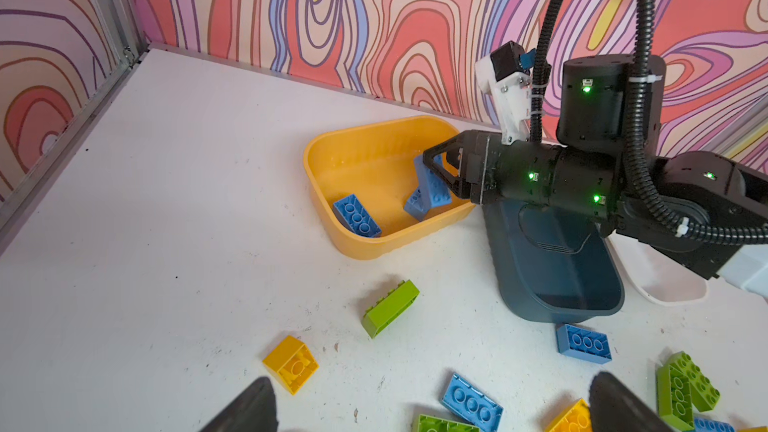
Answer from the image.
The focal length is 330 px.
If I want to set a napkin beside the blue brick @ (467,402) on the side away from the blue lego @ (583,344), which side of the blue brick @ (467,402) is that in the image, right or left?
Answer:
left
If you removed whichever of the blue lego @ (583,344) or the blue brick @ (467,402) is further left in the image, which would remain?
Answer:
the blue lego
